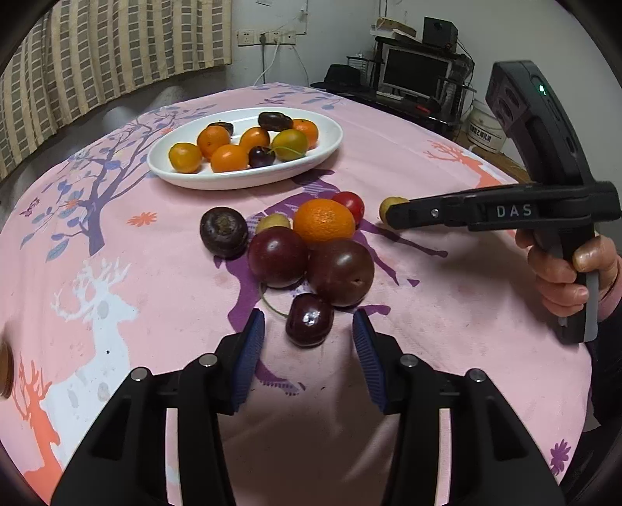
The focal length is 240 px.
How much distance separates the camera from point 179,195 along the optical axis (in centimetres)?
22.4

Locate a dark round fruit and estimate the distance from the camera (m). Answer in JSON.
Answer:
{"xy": [224, 232], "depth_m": 0.162}

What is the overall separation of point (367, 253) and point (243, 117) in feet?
1.14

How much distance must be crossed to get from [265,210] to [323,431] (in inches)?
6.77

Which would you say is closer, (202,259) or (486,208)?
(486,208)

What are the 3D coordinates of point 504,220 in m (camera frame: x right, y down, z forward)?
(0.096, -0.018, 0.086)

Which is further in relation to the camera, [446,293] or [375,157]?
[375,157]

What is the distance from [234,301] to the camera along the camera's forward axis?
151mm

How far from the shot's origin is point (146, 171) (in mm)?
269

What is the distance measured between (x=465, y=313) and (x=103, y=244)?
32.4cm

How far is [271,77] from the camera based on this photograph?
1.00 meters

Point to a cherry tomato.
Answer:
[350, 204]

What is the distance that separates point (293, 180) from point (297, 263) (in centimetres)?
13.1

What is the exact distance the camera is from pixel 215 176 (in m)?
0.19

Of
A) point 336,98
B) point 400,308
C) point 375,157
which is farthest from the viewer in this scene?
point 336,98

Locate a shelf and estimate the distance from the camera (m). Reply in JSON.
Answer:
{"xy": [403, 106], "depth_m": 0.868}

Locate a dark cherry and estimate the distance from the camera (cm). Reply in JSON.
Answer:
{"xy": [310, 325], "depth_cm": 12.1}

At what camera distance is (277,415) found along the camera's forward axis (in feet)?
0.34

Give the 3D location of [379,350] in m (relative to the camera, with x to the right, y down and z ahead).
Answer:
(0.027, 0.036, 0.082)

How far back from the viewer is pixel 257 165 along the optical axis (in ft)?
0.75

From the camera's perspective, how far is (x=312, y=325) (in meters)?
0.12
